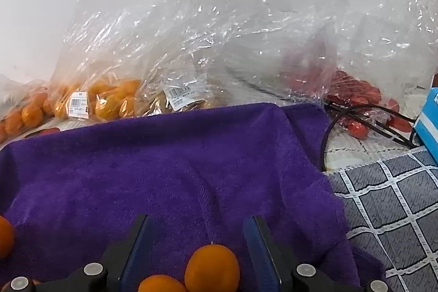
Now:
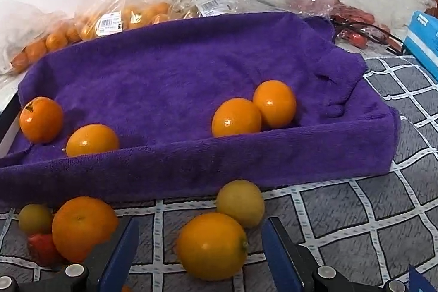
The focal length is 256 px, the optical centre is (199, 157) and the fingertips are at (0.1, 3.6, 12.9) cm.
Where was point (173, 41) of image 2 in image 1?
[133, 141]
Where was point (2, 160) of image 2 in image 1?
out of view
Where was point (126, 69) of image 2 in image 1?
[81, 176]
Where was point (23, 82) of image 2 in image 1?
out of view
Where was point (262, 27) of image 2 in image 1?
[236, 125]
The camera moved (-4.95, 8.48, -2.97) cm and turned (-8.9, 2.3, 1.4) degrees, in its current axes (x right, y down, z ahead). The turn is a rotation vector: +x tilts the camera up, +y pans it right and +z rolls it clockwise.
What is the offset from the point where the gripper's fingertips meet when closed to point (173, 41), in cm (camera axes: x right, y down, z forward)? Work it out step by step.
Match in image 1: (133, 141)
Lens distortion: too large to triangulate
Depth by eye ≈ 28.0 cm
Right of the camera ≈ -3.1 cm
Down from the camera ≈ -13.8 cm
From the fingertips = (right, down, depth) − fingertips = (-3.1, -13.8, 28.0) − (0.1, 3.6, 12.9) = (-3.2, -17.4, 15.1) cm
Is that point where the fingertips would close? no
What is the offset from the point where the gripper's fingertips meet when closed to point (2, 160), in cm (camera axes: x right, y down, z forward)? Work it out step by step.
Match in image 1: out of view, so can't triangulate
Depth by eye ≈ 18.1 cm
Right of the camera ≈ -17.9 cm
Down from the camera ≈ 0.3 cm
From the fingertips = (right, down, depth) − fingertips = (-17.9, 0.3, 18.1) − (0.1, 3.6, 12.9) = (-18.0, -3.3, 5.2) cm
Is that point where the fingertips would close? no
